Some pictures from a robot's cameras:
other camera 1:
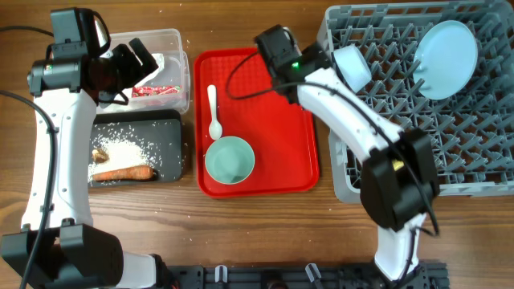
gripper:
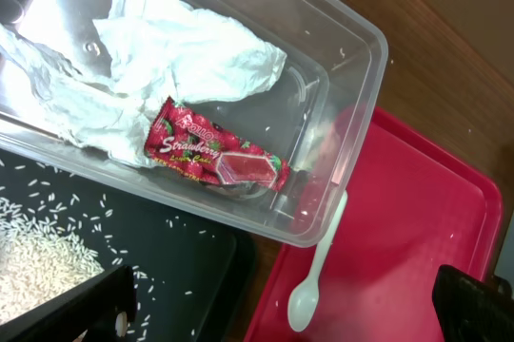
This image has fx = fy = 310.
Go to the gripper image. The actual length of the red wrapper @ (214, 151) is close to 13.2 cm.
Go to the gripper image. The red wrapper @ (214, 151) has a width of 5.1 cm.
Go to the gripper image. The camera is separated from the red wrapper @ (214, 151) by 28.6 cm.
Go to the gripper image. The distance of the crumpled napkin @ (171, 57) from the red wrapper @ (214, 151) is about 8.9 cm.
